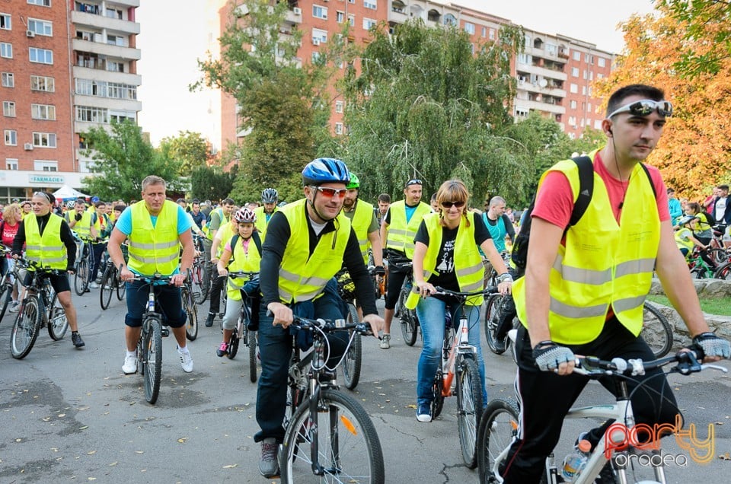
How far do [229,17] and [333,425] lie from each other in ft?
175

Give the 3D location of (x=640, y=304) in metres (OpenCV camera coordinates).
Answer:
(1.19, 0.27, 2.54)

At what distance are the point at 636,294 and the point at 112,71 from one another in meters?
60.5

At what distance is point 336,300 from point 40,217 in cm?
571

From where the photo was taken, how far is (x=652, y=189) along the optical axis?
101 inches

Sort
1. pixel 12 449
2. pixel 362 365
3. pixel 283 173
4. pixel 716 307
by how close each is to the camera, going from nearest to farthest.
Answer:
pixel 12 449
pixel 362 365
pixel 716 307
pixel 283 173

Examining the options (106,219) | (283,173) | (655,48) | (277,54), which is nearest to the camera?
(106,219)

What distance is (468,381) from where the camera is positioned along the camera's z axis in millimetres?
4297

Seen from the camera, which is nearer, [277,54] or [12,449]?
[12,449]

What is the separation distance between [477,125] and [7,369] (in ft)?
61.1

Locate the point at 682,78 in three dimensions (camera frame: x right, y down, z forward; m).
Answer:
(5.78, -2.99, 10.66)

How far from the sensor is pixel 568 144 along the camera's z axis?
200ft

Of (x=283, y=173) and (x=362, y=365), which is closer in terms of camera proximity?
(x=362, y=365)

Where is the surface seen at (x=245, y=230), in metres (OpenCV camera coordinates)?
(-1.57, -0.14, 7.66)

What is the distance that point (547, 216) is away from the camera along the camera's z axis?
7.88 ft

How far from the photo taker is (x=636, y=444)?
2320 millimetres

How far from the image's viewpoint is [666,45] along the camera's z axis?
20.4 meters

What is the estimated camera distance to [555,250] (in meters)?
2.43

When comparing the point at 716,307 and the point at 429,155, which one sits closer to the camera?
the point at 716,307

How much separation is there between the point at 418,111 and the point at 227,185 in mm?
33971

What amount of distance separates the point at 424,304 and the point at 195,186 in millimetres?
50566

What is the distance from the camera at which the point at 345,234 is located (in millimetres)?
3910

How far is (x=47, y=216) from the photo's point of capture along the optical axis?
8.00 meters
